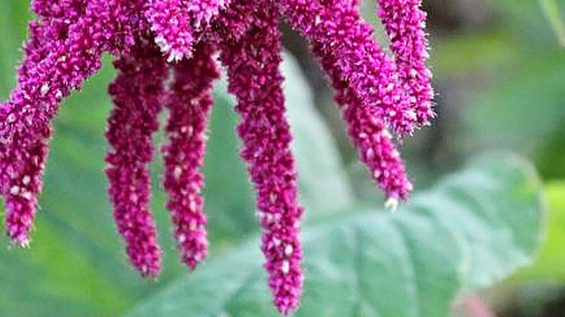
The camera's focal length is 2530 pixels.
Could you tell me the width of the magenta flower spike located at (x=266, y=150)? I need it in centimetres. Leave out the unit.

1.1

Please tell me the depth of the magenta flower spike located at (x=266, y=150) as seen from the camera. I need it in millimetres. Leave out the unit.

556

